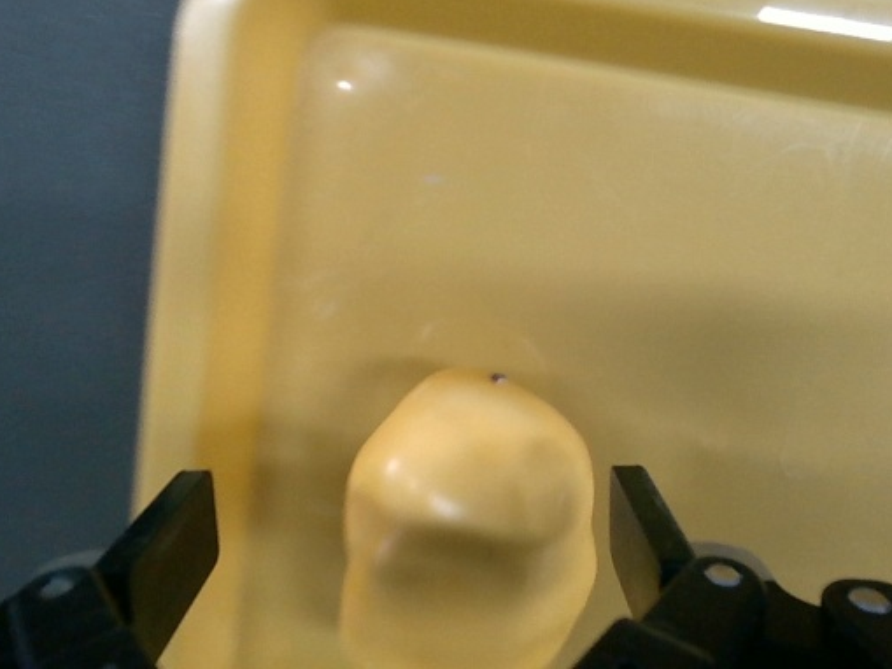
Would the tray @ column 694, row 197 remain out ahead of the end effector after it moves 100 mm forward?
No.
L/R offset to the tray from the tips? Tell me briefly.
Around 81 mm right.
in my own camera frame should I move up or down so I'm pointing straight at the tray
Tell me briefly.
In the picture, up.
